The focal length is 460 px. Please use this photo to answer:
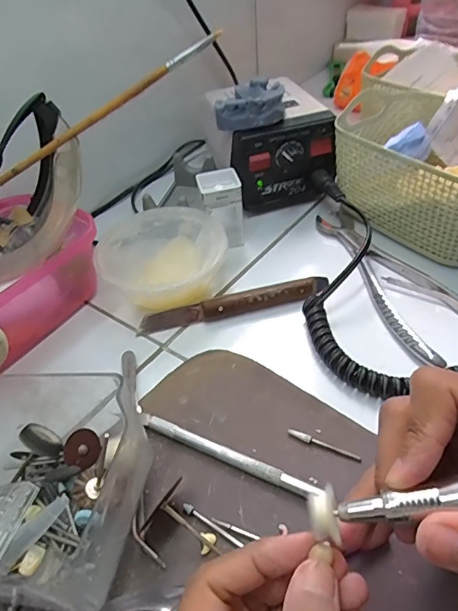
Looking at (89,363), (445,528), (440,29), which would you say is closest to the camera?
(445,528)

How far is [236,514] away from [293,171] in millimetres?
311

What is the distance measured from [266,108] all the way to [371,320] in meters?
0.204

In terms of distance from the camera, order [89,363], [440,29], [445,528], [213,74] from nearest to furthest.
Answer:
[445,528]
[89,363]
[213,74]
[440,29]

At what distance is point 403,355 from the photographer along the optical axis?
0.320 m

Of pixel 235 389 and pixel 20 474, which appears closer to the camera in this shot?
pixel 20 474

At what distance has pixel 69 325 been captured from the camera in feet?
1.261

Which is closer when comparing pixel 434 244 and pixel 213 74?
pixel 434 244

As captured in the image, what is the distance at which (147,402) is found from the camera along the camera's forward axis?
0.304m

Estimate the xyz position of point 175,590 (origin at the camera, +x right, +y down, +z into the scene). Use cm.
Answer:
(-2.5, 13.4, 21.8)

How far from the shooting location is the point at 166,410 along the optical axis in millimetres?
298

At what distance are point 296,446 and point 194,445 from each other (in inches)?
2.39

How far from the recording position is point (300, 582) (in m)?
0.169

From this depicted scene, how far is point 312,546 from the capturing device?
0.585ft

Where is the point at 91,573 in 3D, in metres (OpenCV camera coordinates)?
(-0.064, 0.125, 0.216)

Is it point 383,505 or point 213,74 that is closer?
point 383,505

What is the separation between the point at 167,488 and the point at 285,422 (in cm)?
8.0

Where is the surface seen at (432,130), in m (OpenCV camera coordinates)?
(0.192, -0.166, 0.438)

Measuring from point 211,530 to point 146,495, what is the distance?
43 millimetres

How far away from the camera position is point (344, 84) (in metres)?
0.605

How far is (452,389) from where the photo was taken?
173mm

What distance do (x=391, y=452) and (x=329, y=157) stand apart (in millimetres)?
318

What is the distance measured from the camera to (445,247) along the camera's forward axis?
0.363 meters
